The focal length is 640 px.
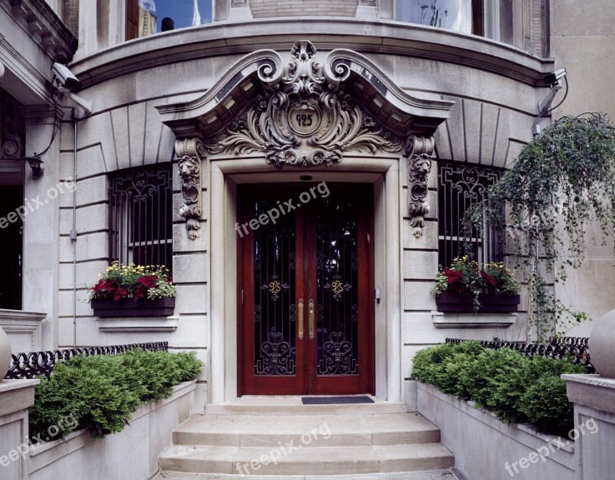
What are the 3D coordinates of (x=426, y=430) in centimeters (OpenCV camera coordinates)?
(155, 248, 834)

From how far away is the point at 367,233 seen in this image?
10.5 meters

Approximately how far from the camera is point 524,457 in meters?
5.60

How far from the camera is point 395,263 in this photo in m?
9.68

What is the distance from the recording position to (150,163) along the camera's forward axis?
10366mm

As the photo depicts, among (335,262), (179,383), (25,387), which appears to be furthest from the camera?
(335,262)

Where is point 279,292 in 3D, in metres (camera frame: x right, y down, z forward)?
(-0.46, 0.86, 10.42)

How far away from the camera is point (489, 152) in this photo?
10561 mm

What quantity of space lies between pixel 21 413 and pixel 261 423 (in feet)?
14.7

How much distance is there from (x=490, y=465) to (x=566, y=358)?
1363 mm

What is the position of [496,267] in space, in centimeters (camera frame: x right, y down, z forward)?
(307, 45, 1038)

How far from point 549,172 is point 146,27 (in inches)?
288

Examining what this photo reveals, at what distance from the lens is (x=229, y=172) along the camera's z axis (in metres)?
9.92

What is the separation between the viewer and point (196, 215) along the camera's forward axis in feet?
31.8

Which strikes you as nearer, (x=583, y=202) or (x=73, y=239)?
(x=583, y=202)

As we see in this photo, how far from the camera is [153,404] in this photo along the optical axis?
753 centimetres

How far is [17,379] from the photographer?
479 cm

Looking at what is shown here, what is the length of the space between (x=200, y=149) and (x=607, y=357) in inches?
272

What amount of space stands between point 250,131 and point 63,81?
344cm

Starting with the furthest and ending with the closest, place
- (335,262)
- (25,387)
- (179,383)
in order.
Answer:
1. (335,262)
2. (179,383)
3. (25,387)

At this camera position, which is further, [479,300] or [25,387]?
[479,300]

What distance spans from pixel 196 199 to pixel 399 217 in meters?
3.10
